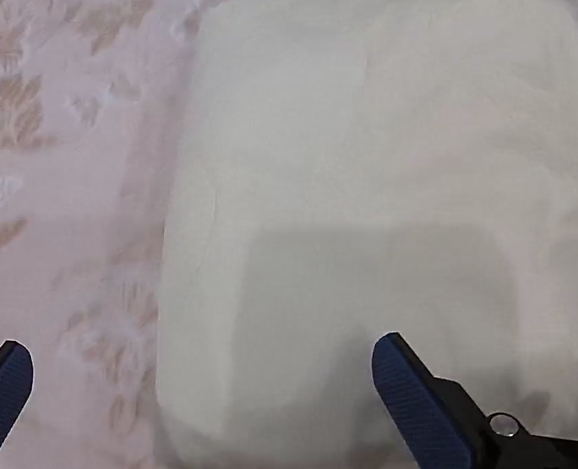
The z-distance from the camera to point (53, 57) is 34.1 centimeters.
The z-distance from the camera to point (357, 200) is 15.4 centimeters.
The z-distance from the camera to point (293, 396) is 13.1 centimeters.
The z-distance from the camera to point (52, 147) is 28.0 centimeters.
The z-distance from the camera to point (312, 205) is 15.4 centimeters.
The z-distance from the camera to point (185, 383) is 13.8 centimeters.
